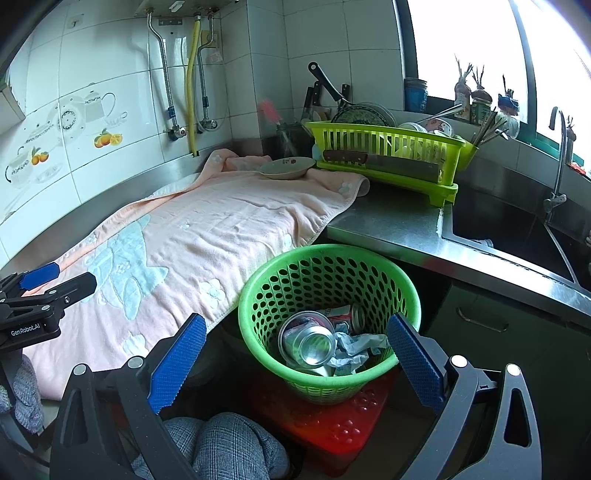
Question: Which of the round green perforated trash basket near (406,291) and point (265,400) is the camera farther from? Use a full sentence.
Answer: As for the round green perforated trash basket near (406,291) and point (265,400), the farther away is point (265,400).

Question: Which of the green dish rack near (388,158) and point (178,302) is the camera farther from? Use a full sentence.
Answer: As for the green dish rack near (388,158) and point (178,302), the farther away is the green dish rack near (388,158).

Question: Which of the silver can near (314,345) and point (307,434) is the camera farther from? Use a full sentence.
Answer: As for the silver can near (314,345) and point (307,434), the farther away is point (307,434).

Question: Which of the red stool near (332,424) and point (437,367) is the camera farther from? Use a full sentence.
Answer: As for the red stool near (332,424) and point (437,367), the farther away is the red stool near (332,424).

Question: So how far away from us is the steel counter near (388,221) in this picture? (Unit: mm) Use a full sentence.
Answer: The camera sees the steel counter near (388,221) at a depth of 432 millimetres.

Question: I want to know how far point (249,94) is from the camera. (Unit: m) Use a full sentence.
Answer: The distance from the camera to point (249,94) is 0.685 metres.

